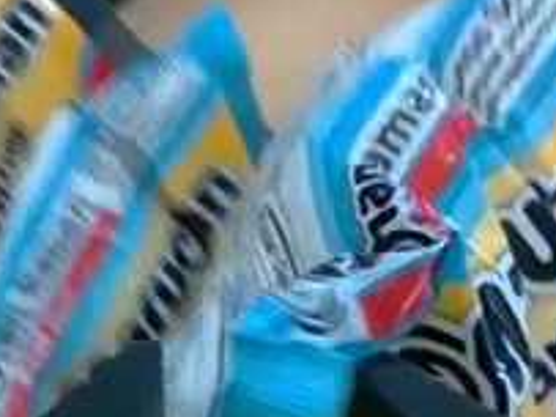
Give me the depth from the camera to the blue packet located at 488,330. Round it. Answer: Somewhere near 12 cm.
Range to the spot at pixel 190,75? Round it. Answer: It's roughly 19 cm from the lens.
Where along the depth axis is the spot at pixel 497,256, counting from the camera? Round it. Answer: Its depth is about 12 cm.
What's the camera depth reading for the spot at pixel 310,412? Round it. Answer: I'd estimate 10 cm.
